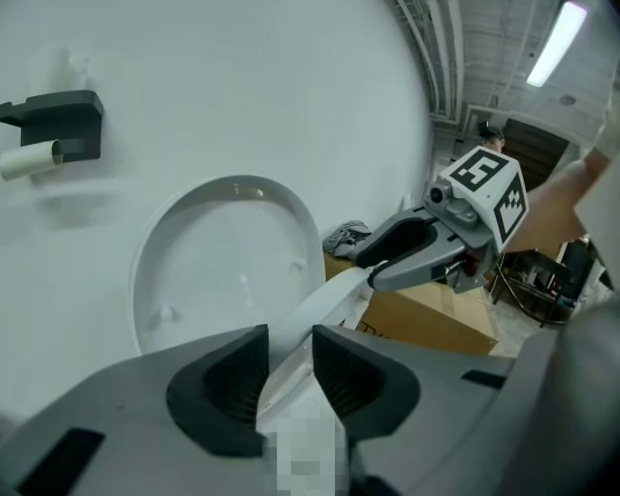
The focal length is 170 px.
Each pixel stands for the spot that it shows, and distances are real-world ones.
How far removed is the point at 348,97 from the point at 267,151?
21.07 inches

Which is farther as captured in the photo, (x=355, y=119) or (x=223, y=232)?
(x=355, y=119)

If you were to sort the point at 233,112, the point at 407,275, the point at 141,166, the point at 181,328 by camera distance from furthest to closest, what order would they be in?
the point at 233,112 > the point at 141,166 > the point at 181,328 > the point at 407,275

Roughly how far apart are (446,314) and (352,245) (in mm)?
487

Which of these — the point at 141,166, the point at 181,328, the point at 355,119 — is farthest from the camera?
the point at 355,119

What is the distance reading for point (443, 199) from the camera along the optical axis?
19.0cm

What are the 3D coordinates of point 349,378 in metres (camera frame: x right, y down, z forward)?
(0.020, 0.062, 0.073)

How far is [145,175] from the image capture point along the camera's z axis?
24.7cm

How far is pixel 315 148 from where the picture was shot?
0.600 meters

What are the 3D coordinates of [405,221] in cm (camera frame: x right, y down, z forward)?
(12.6, -3.3, 21.8)

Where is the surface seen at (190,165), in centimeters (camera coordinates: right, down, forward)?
(-26.5, -18.5, 31.3)

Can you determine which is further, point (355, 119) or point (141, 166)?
point (355, 119)

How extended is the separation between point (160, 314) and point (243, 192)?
20.9cm

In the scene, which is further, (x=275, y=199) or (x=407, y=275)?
(x=275, y=199)

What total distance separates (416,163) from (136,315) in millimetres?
2977

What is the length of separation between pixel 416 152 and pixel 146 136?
2.756 meters

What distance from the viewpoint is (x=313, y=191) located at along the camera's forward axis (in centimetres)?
67.6

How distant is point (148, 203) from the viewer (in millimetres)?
273

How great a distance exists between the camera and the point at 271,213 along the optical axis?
11.87 inches

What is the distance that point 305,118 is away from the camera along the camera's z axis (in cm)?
50.8

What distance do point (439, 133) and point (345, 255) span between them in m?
5.050

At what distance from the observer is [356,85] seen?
647 millimetres

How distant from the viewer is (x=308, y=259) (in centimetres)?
39.0
